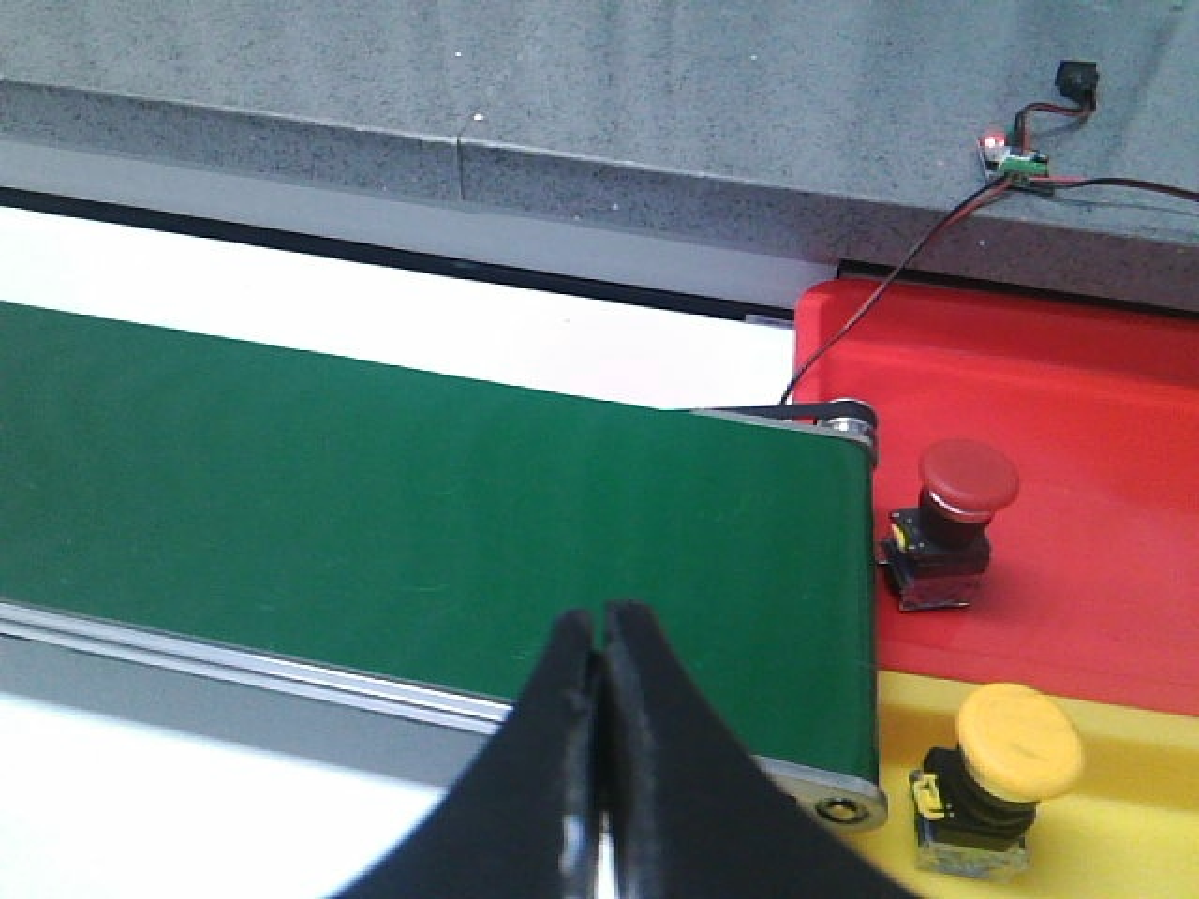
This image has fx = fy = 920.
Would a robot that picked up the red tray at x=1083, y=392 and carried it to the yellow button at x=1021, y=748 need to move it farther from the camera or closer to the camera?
closer
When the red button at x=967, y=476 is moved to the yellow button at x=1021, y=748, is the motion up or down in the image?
down
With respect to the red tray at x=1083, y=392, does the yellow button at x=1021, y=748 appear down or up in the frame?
down
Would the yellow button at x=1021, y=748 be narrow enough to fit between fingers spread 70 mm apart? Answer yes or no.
yes
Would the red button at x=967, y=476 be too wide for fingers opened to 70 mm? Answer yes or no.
no
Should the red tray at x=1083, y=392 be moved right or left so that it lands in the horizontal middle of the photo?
left
